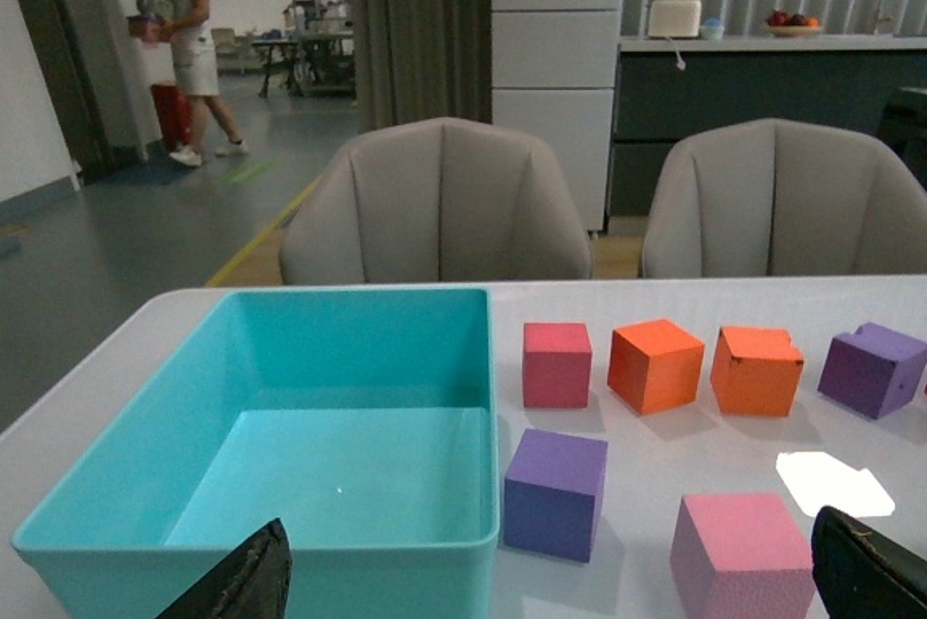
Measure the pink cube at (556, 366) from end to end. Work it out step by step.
Physical span ≈ 7.7 cm
Edge pixels: (556, 323), (556, 407)
Apparent span = 407 − 323 = 84 px
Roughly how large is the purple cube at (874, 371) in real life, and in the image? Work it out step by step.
Physical span ≈ 8.0 cm
Edge pixels: (827, 354), (916, 387)
Apparent span = √((916 − 827)² + (387 − 354)²) = 95 px
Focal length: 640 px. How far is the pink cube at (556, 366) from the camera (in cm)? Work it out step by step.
Depth = focal length × physical span / apparent span = 640 × 7.7 / 84 = 58.7 cm
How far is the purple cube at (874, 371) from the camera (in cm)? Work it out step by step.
Depth = focal length × physical span / apparent span = 640 × 8.0 / 95 = 53.9 cm
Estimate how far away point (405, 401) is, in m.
0.602
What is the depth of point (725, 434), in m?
0.552
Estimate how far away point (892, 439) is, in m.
0.541
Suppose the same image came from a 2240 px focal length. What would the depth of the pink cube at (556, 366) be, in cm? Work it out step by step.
Depth = focal length × physical span / apparent span = 2240 × 7.7 / 84 = 205.3 cm
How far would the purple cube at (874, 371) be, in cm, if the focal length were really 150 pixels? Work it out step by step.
Depth = focal length × physical span / apparent span = 150 × 8.0 / 95 = 12.6 cm
